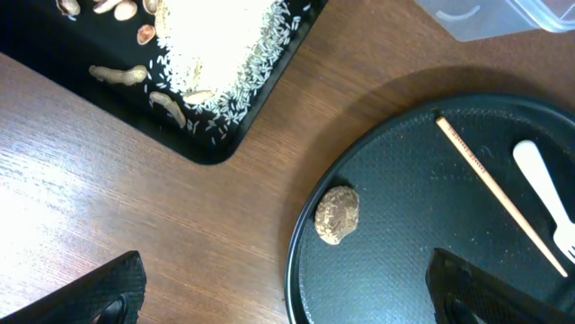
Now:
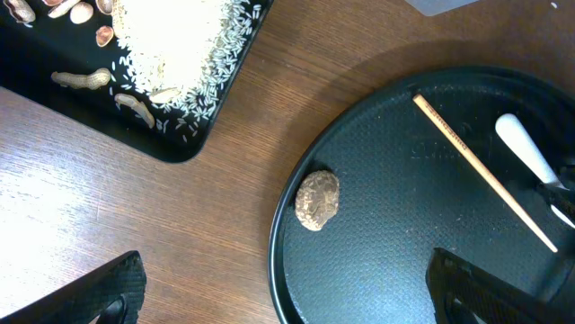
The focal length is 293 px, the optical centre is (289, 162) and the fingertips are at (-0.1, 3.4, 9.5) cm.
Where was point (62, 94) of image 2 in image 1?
[97, 88]
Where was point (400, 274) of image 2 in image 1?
[411, 290]
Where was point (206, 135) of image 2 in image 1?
[238, 140]
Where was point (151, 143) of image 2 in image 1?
[180, 143]
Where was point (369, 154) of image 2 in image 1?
[389, 172]
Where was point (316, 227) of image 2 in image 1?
[335, 241]
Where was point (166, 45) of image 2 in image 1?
[206, 48]
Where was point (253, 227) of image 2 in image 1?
[271, 233]
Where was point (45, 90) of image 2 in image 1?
[81, 82]
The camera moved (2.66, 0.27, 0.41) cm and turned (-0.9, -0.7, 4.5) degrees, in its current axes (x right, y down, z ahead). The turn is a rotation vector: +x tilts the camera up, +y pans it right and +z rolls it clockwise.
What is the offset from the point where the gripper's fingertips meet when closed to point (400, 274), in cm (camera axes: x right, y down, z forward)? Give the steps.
Same point in image 1: (411, 290)
Lens distortion: small
With the camera's turn undone = (411, 290) rotated by (0.9, 0.7, -4.5) degrees = (424, 275)
Parallax in x = 424 − 400 = 24 px
Pixels from centre = 424 − 289 = 135 px
Depth = (focal length × move right − pixels from centre × move ahead) ÷ parallax = (293 × 2.66 − 135 × 0.41) ÷ 24 = (779.38 − 55.35) ÷ 24 = 724.03 ÷ 24 = 30.2 cm
Right of the camera ≈ 11.6 cm
Down from the camera ≈ 11.6 cm
Offset = (right, down, depth) − fingertips = (11.6, 11.6, 30.2) − (-0.1, 3.4, 9.5) = (11.7, 8.2, 20.7) cm
Between the fingers? no
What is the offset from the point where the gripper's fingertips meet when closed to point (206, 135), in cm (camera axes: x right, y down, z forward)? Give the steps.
Same point in image 1: (238, 140)
Lens distortion: small
With the camera's turn undone = (238, 140) rotated by (0.9, 0.7, -4.5) degrees = (240, 139)
Parallax in x = 240 − 206 = 34 px
Pixels from centre = 240 − 289 = -49 px
Depth = (focal length × move right − pixels from centre × move ahead) ÷ parallax = (293 × 2.66 − (-49) × 0.41) ÷ 34 = (779.38 − (-20.09)) ÷ 34 = 799.47 ÷ 34 = 23.5 cm
Right of the camera = (x − centre x) × depth ÷ focal length = (206 − 289) × 23.5 ÷ 293 = -6.7 cm
Down from the camera = (y − centre y) × depth ÷ focal length = (135 − 162) × 23.5 ÷ 293 = -2.2 cm
Offset = (right, down, depth) − fingertips = (-6.7, -2.2, 23.5) − (-0.1, 3.4, 9.5) = (-6.6, -5.6, 14.0) cm
Between the fingers? no
